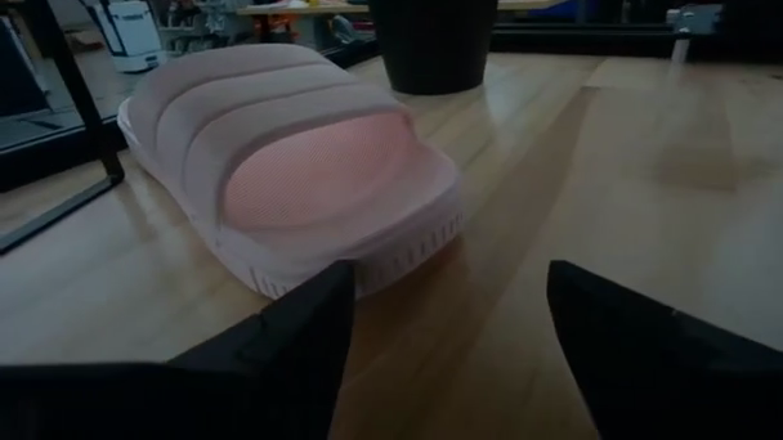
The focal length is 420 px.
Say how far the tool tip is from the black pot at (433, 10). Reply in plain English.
The separation between the fingertips and the black pot at (433, 10) measures 10.8 inches.

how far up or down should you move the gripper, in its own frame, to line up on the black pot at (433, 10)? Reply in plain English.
The up/down offset of the black pot at (433, 10) from the tool axis, in the gripper's own frame, is 3.6 inches up.

